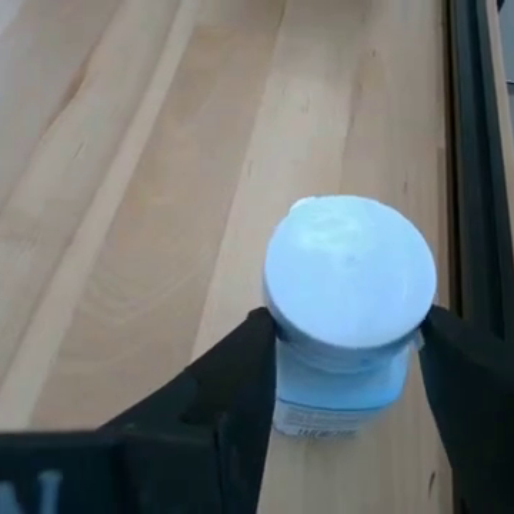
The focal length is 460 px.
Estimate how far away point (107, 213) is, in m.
0.199
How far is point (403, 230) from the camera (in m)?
0.106
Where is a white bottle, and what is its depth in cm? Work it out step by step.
Location: (350, 263)
Opposite edges: (274, 316), (424, 316)
Size in the image = 424 - 274 = 150 px
True size ≈ 3.1 cm
Depth = focal length * true size / size in the image = 460 * 3.1 / 150 = 9.5 cm
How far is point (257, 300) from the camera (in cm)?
18.7
